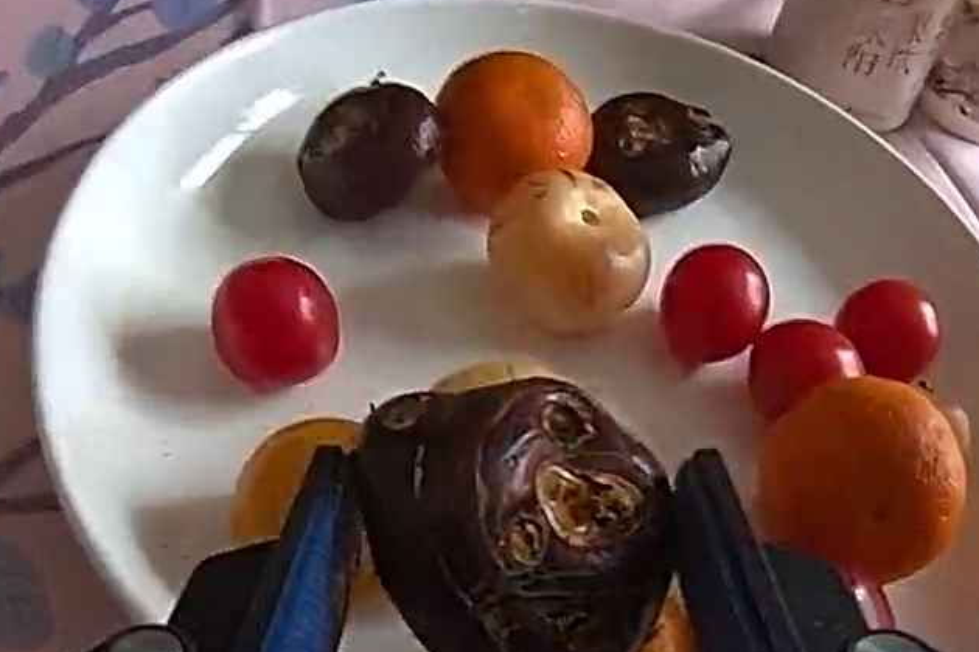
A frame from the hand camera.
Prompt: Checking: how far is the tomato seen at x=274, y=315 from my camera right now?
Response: ~8.0 in.

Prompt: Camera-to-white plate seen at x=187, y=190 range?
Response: ~9.4 in.

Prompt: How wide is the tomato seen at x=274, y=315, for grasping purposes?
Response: ~1.1 in.

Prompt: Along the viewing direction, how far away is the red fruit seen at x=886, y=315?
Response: ~9.5 in.

